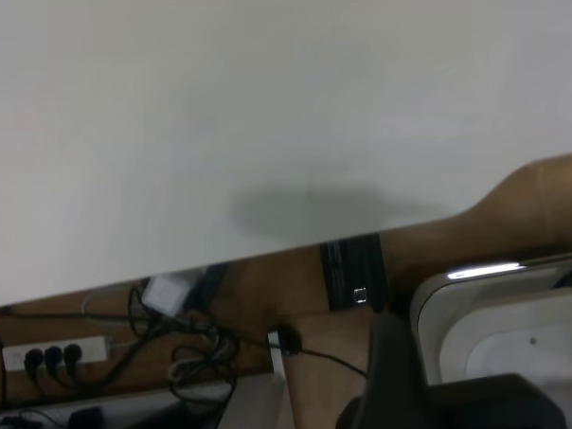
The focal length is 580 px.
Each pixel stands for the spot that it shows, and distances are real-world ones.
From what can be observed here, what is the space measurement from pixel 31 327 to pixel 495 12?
3.078ft

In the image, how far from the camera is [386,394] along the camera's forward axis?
0.301 ft

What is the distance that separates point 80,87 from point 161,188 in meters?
0.085

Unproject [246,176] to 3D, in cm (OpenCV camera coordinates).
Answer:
(-2.6, -2.5, 38.6)

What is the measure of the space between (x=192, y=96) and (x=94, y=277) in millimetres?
140

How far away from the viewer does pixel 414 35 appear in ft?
1.225

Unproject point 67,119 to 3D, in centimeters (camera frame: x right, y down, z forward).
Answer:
(-14.5, -6.3, 39.4)

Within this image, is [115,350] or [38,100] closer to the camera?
[38,100]

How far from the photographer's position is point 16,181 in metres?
0.399

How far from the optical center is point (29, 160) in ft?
1.304

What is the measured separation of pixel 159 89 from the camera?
15.28 inches

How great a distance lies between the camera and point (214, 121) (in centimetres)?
38.6

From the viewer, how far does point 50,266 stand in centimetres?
40.1

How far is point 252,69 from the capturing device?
38.3 cm

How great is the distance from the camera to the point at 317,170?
382 millimetres

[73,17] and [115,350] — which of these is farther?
[115,350]

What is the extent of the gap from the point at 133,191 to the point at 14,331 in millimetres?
778

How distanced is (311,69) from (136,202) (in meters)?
0.146

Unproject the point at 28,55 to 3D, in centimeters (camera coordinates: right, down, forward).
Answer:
(-17.0, -10.6, 39.4)

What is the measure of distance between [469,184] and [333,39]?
0.420ft
